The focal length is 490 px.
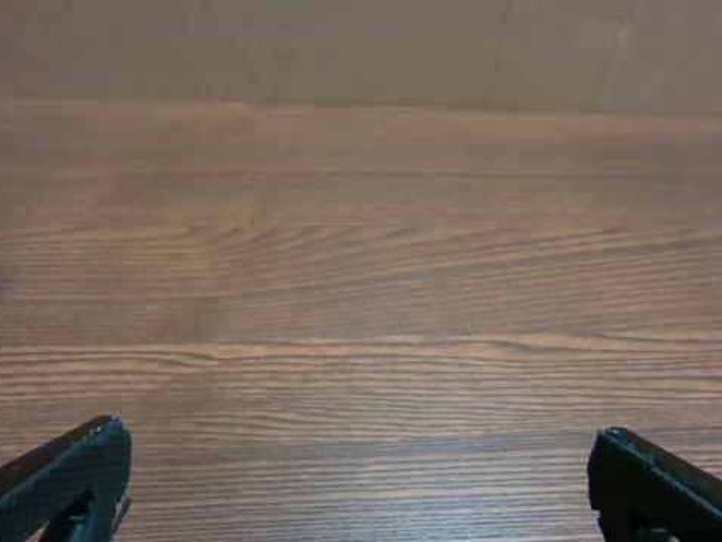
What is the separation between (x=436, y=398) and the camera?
0.283 m

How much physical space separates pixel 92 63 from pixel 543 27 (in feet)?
1.672

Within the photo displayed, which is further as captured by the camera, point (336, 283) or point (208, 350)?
point (336, 283)

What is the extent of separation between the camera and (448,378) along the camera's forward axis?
29.4cm

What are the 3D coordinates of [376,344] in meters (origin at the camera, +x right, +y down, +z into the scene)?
(0.010, 0.046, 0.311)

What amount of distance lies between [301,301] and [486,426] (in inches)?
5.65

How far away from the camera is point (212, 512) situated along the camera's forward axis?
0.744ft

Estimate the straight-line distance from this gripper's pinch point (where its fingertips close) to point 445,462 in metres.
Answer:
0.176

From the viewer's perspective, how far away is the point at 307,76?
0.570m

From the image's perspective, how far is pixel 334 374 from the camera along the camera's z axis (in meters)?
0.290

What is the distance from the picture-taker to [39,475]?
7.0 cm

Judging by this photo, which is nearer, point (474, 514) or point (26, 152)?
point (474, 514)

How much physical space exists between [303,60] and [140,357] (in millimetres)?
400

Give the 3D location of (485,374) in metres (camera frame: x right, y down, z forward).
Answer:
(0.076, 0.063, 0.297)

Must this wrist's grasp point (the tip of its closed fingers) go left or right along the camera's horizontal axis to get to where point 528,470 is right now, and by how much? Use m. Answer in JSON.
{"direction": "right", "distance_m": 0.088}

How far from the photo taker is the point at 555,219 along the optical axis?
0.431 m

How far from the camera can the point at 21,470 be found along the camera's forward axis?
0.069 m

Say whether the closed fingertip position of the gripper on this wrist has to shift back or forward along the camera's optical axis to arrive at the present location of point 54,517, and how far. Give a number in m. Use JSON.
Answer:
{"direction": "back", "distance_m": 0.021}

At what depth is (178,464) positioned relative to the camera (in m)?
0.243

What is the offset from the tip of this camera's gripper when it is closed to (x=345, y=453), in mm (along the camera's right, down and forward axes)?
(-8, 61, 158)

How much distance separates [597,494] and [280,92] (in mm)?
566

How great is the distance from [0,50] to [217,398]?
0.500 metres

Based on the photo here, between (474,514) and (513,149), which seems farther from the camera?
(513,149)

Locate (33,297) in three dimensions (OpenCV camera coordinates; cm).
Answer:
(-21.6, 1.7, 32.2)

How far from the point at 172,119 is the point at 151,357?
0.332 m

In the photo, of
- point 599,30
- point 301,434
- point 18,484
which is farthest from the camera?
point 599,30

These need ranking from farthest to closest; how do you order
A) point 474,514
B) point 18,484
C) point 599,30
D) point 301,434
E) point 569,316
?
point 599,30 → point 569,316 → point 301,434 → point 474,514 → point 18,484
